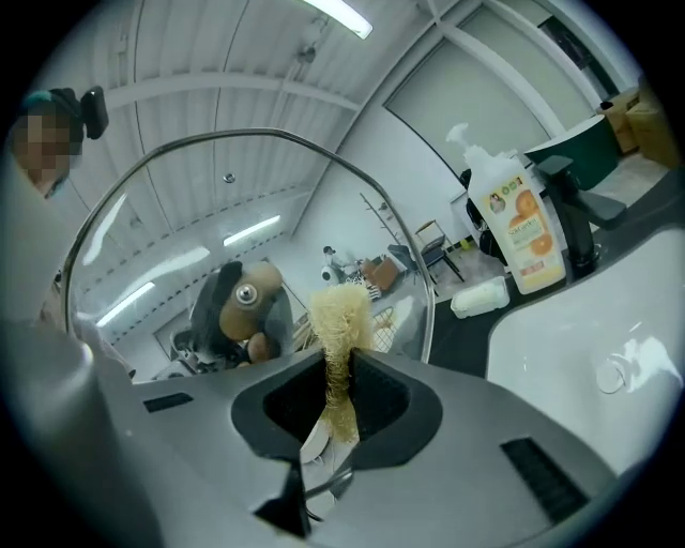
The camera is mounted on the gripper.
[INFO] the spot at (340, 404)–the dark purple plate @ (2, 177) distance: no dark purple plate visible
[INFO] pixel of the pale loofah scrubber: (340, 322)
